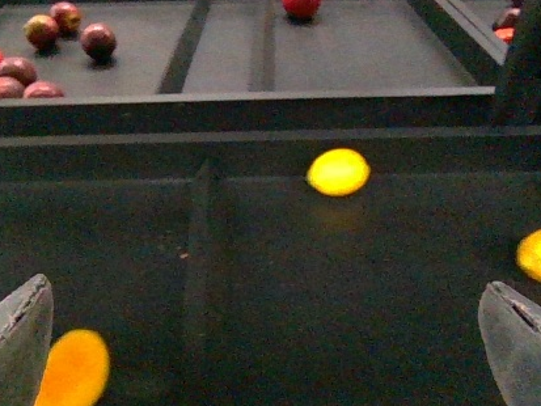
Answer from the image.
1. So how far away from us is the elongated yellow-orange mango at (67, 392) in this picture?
0.436 meters
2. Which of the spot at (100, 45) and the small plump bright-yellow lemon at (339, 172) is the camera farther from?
the spot at (100, 45)
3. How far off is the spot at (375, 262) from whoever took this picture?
0.690 meters
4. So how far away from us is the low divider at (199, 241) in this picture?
0.683 meters
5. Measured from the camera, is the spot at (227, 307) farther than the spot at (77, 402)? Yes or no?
yes
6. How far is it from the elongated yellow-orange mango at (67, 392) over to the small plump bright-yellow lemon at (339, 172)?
0.477 meters
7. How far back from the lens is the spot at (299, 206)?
0.765 meters
